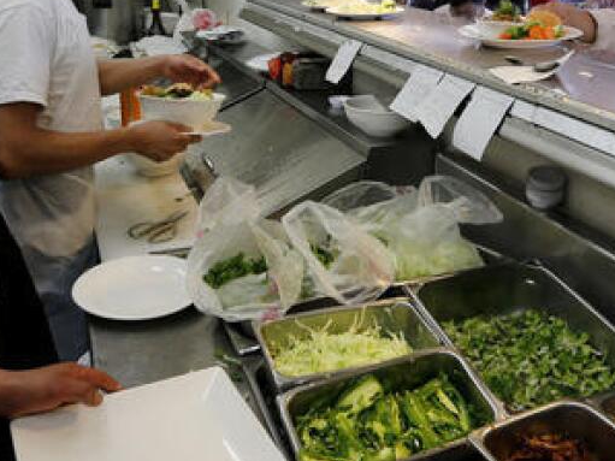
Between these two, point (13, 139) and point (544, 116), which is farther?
point (13, 139)

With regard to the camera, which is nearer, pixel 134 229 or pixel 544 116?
pixel 544 116

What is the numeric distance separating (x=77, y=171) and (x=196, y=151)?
0.73m

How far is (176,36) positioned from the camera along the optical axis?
532 centimetres

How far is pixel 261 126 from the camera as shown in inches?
123

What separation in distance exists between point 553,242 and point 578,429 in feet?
2.14

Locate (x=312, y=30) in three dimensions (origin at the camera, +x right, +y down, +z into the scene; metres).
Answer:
(0.02, -0.81, 3.24)

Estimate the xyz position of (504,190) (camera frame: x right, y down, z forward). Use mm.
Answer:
(554, -111, 2210)

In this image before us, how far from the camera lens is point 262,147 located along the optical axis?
294cm

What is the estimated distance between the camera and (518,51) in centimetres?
228

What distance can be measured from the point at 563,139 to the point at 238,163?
1.45 meters

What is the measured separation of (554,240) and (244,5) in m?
3.34

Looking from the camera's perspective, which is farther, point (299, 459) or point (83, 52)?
point (83, 52)

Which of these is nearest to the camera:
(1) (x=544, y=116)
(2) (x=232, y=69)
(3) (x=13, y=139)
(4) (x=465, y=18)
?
(1) (x=544, y=116)

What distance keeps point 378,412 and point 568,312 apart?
22.4 inches

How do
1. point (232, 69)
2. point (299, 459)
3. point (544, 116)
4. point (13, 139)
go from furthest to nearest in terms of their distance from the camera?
point (232, 69) > point (13, 139) > point (544, 116) > point (299, 459)

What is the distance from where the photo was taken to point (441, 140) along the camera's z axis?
2567mm

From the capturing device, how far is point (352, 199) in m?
2.33

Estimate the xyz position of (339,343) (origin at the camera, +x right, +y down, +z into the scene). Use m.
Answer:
(0.07, 0.25, 1.78)

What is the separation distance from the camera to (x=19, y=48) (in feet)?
7.46

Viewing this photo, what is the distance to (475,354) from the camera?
1.78 m

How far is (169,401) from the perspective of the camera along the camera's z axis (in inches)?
62.8

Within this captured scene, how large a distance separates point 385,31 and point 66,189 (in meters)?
1.18
